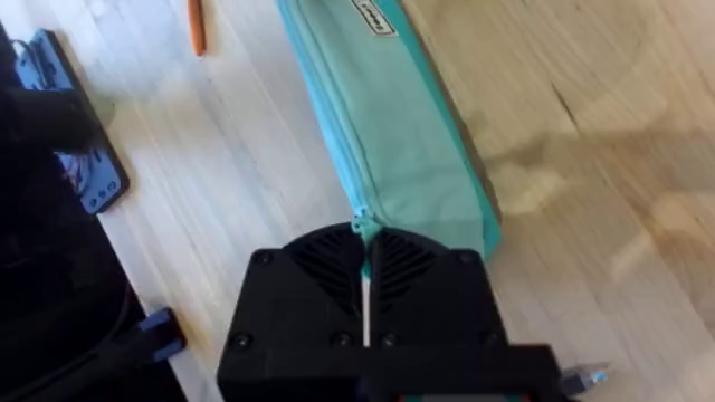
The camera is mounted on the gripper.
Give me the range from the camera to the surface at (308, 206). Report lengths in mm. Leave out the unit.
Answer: 344
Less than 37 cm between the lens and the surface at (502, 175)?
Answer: Yes
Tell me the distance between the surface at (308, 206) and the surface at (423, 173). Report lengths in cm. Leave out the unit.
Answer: 14.2
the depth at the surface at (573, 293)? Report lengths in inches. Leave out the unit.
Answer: 10.7
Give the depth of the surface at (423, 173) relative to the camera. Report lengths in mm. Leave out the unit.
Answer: 228
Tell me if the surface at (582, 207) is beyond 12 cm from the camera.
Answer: Yes
